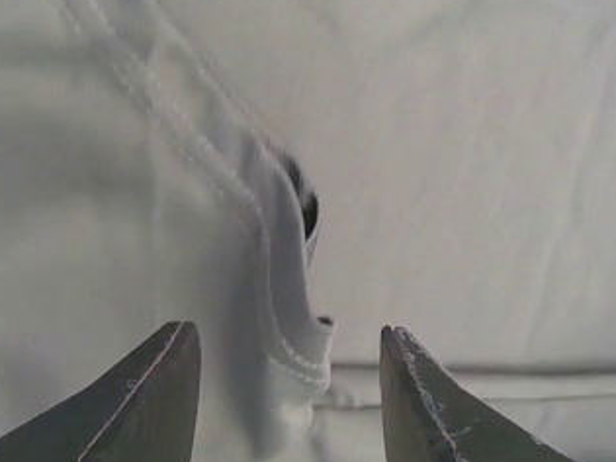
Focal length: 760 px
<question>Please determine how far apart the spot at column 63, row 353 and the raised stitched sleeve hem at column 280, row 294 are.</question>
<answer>approx. 0.064 m</answer>
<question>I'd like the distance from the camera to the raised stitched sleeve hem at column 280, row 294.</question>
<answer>approx. 0.230 m</answer>
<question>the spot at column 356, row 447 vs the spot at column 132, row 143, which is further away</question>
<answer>the spot at column 356, row 447</answer>
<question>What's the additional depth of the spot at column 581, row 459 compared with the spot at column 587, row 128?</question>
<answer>approx. 0.065 m</answer>
